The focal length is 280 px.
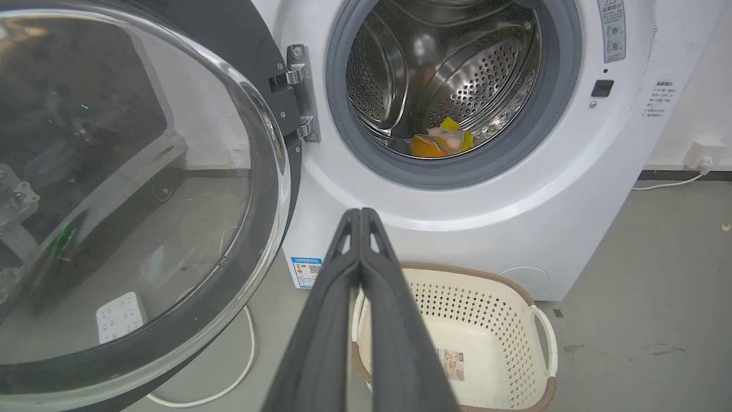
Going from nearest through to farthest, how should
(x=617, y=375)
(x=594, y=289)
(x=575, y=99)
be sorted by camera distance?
(x=575, y=99)
(x=617, y=375)
(x=594, y=289)

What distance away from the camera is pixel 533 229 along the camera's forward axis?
48.7cm

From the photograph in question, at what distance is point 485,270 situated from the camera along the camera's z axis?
56.3 centimetres

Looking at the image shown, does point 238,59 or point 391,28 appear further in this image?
point 391,28

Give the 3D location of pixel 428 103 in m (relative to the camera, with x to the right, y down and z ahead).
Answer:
(0.172, -0.260, 0.756)

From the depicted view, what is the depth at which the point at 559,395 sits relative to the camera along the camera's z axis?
1.606ft

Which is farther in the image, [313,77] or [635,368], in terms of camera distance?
[635,368]

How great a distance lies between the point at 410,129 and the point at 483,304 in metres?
0.498

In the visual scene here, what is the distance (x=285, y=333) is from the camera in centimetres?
61.5

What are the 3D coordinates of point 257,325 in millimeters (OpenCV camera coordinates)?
(-244, 287, 636)

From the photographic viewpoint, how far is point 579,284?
66.7 centimetres

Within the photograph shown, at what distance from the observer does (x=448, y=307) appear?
0.593 m

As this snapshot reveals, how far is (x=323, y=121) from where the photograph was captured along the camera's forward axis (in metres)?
0.434

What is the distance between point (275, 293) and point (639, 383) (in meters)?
0.776

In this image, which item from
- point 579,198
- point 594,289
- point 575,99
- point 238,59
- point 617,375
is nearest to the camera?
point 238,59

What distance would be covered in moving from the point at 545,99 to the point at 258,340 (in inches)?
27.49

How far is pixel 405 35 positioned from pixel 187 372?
0.889m

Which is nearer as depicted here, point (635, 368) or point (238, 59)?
point (238, 59)

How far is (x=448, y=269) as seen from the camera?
1.808 feet

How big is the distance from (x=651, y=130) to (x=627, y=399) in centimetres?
47.4

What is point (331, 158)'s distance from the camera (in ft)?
1.542

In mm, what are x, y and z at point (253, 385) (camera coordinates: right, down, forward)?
(-215, 361, 535)

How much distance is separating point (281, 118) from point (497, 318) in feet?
1.775
